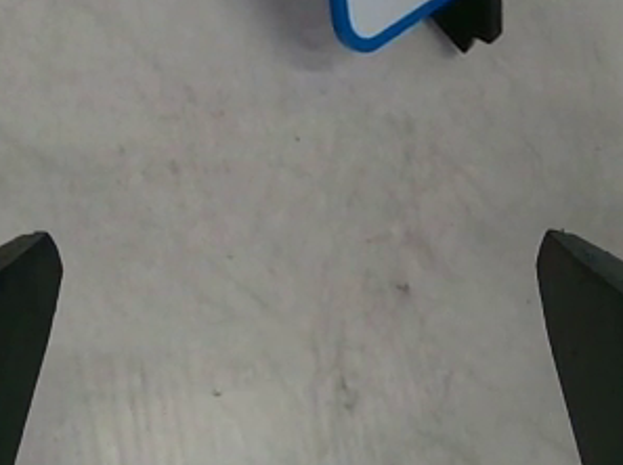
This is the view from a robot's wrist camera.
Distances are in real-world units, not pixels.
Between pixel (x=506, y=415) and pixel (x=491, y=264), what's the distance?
61mm
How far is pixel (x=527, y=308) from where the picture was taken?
352mm
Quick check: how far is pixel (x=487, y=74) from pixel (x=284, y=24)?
110mm
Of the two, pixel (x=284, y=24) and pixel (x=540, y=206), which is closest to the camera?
pixel (x=284, y=24)
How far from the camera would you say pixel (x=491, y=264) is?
347mm
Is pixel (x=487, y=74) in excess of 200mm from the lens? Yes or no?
yes
